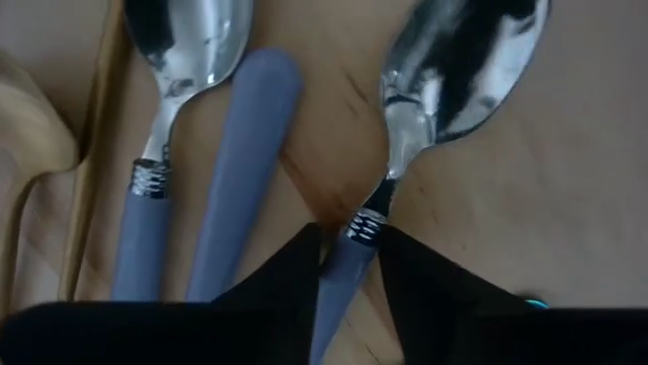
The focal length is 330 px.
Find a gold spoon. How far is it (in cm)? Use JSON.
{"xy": [36, 140], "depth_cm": 8.5}
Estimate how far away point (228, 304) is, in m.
0.056
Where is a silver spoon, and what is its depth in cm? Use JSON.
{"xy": [467, 41], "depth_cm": 8.0}
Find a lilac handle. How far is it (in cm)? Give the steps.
Location: (266, 77)
Edges: (215, 169), (267, 186)
Apparent span = sqrt((267 - 215)**2 + (186 - 169)**2) = 55 px
Actual span ~ 1.5 cm
Depth = focal length * actual span / apparent span = 330 * 1.5 / 55 = 9.0 cm
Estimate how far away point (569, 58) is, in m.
0.086
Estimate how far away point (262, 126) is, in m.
0.087
